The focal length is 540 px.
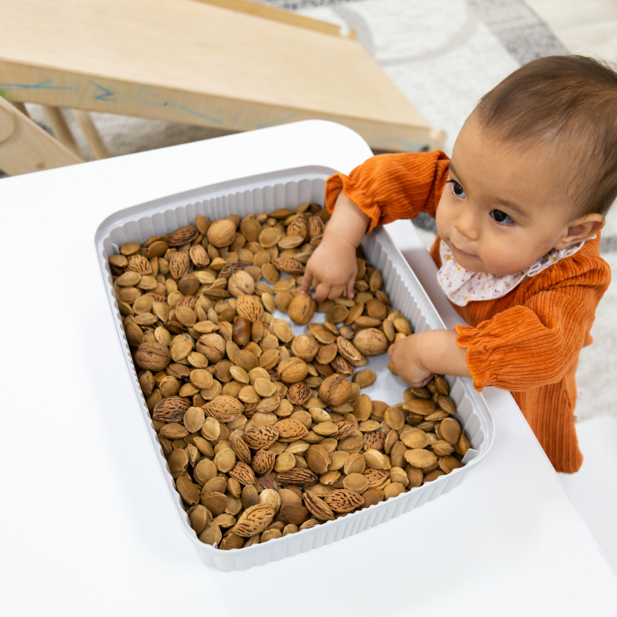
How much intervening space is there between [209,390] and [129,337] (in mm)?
119

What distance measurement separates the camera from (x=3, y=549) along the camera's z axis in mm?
525

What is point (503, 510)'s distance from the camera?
579 mm

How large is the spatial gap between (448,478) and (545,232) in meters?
0.28

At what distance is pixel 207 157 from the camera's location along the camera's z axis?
0.84 meters

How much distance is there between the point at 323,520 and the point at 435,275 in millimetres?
383

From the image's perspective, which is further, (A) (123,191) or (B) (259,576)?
(A) (123,191)

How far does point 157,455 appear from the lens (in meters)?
0.51

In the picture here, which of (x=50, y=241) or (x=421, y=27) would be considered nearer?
(x=50, y=241)

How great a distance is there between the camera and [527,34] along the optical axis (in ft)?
6.58

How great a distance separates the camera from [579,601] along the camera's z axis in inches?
21.0

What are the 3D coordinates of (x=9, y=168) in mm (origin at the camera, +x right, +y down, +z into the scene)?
(-627, -295, 1129)

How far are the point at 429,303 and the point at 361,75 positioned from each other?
3.32 feet

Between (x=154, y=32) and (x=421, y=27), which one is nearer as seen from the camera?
(x=154, y=32)

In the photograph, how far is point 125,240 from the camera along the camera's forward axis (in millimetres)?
746

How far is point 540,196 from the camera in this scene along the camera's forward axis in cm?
54

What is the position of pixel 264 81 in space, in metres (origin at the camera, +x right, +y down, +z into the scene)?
(-0.10, -0.53, 1.25)

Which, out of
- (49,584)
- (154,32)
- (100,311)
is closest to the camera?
(49,584)

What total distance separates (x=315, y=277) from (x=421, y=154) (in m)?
0.23

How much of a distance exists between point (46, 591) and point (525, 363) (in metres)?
0.53

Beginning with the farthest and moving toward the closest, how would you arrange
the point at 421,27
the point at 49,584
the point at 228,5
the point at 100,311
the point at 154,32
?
the point at 421,27, the point at 228,5, the point at 154,32, the point at 100,311, the point at 49,584

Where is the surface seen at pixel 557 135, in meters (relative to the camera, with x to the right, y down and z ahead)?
(0.24, -0.16, 0.51)

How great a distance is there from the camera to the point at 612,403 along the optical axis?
1353mm
